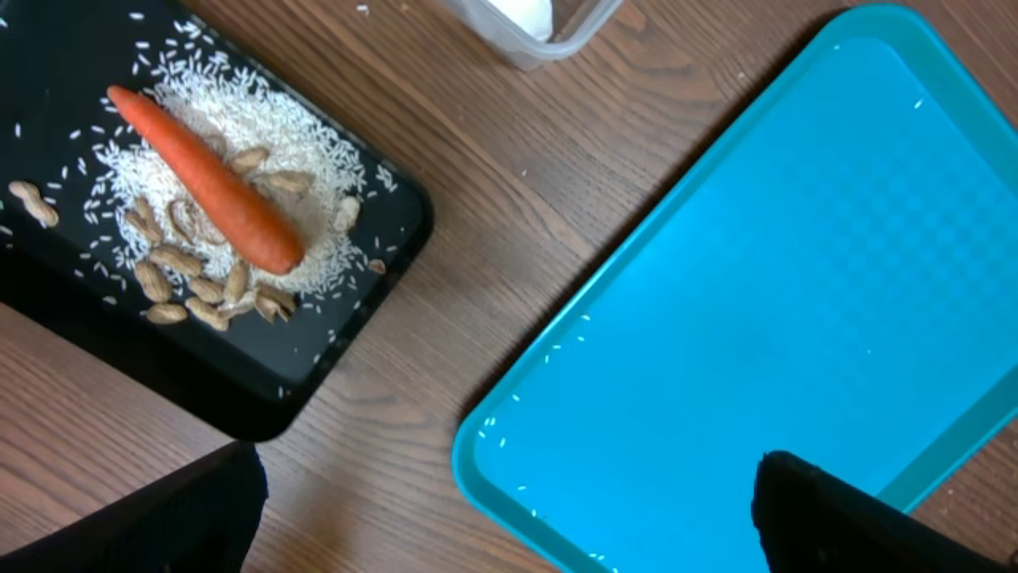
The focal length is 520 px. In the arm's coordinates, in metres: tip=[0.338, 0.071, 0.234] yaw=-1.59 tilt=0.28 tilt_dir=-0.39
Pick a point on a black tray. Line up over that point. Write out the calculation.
Black tray: at (242, 376)
Spot straight below the gripper: (472, 266)
Error right in the image ~ -0.148 m
Error up in the image ~ -0.070 m
Image right, in the arm's axes = (cos(yaw), sin(yaw)) = (cos(-1.59), sin(-1.59)) = (-0.019, -1.000)
Image up, in the arm's axes = (-sin(yaw), cos(yaw)) = (1.000, -0.019)
Move = error right * image right + error up * image up = -0.148 * (-0.019, -1.000) + (-0.070) * (1.000, -0.019) = (-0.067, 0.149) m
Goal = tip + move = (0.338, 0.071) + (-0.067, 0.149) = (0.271, 0.220) m
Distance to move = sqrt((-0.067)**2 + 0.149**2) = 0.163 m
Lined up before the move (within 0.02 m)? 0.163 >= 0.02, so no
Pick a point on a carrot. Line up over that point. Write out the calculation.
Carrot: at (260, 233)
Spot straight below the gripper: (472, 266)
Error right in the image ~ -0.115 m
Error up in the image ~ 0.025 m
Image right, in the arm's axes = (cos(yaw), sin(yaw)) = (cos(-1.59), sin(-1.59)) = (-0.019, -1.000)
Image up, in the arm's axes = (-sin(yaw), cos(yaw)) = (1.000, -0.019)
Move = error right * image right + error up * image up = -0.115 * (-0.019, -1.000) + 0.025 * (1.000, -0.019) = (0.027, 0.115) m
Goal = tip + move = (0.338, 0.071) + (0.027, 0.115) = (0.365, 0.186) m
Distance to move = sqrt(0.027**2 + 0.115**2) = 0.118 m
Lined up before the move (within 0.02 m)? 0.118 >= 0.02, so no
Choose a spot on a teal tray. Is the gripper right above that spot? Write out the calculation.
Teal tray: at (789, 323)
Spot straight below the gripper: (472, 266)
Error right in the image ~ 0.216 m
Error up in the image ~ -0.041 m
Image right, in the arm's axes = (cos(yaw), sin(yaw)) = (cos(-1.59), sin(-1.59)) = (-0.019, -1.000)
Image up, in the arm's axes = (-sin(yaw), cos(yaw)) = (1.000, -0.019)
Move = error right * image right + error up * image up = 0.216 * (-0.019, -1.000) + (-0.041) * (1.000, -0.019) = (-0.045, -0.215) m
Goal = tip + move = (0.338, 0.071) + (-0.045, -0.215) = (0.293, -0.144) m
Distance to move = sqrt((-0.045)**2 + (-0.215)**2) = 0.220 m
Lined up (within 0.02 m)? 0.220 >= 0.02, so no
